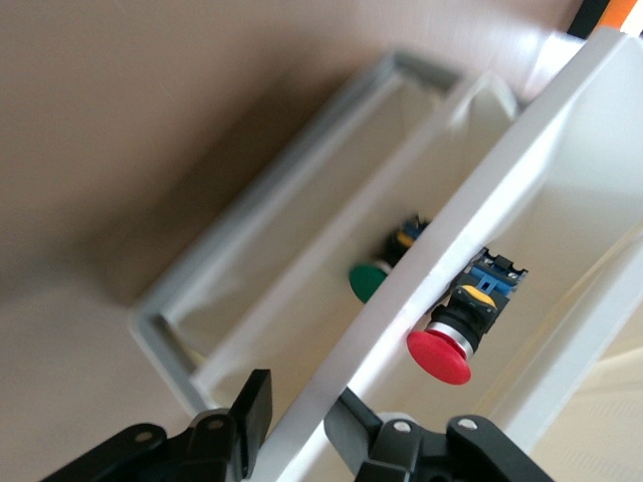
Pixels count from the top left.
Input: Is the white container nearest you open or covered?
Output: It is open at the top.
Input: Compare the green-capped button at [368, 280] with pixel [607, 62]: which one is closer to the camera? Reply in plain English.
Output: Pixel [607, 62] sits closer.
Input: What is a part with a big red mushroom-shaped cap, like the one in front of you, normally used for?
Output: Stopping a machine in an emergency
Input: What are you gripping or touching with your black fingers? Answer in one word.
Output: Divider
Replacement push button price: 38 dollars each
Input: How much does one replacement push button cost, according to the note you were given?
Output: 38 dollars each
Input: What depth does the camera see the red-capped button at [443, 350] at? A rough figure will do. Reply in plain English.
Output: The camera is 0.20 m from the red-capped button at [443, 350].
